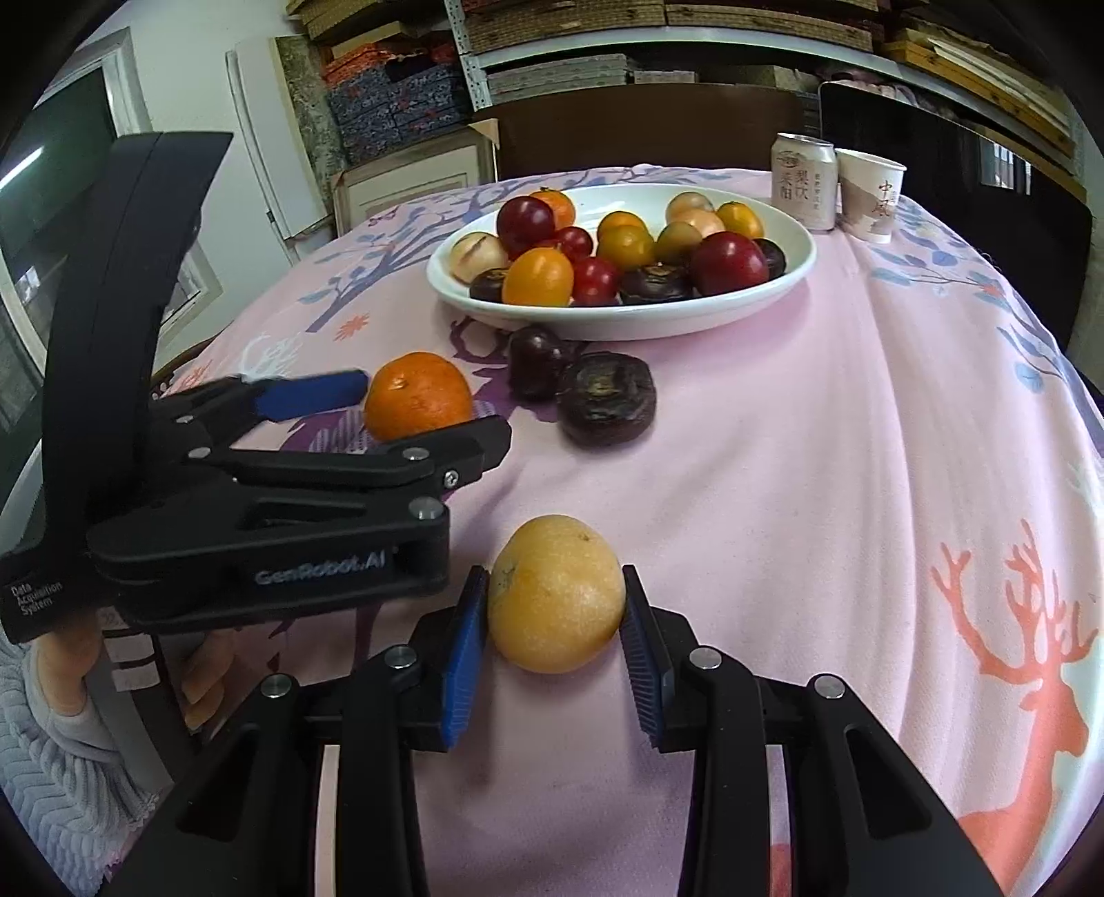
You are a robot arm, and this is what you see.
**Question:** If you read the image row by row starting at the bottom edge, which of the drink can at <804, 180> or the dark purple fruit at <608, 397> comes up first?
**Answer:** the dark purple fruit

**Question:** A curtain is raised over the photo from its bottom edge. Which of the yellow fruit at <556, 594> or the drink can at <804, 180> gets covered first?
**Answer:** the yellow fruit

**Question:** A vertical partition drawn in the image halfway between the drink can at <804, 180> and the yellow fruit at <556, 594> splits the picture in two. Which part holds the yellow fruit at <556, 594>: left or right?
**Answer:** left

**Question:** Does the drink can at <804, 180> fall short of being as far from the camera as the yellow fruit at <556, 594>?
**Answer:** no

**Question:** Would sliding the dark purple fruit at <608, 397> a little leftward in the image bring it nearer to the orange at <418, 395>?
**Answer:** yes

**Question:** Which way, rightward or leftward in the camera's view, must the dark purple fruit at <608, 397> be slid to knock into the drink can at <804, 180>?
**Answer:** rightward

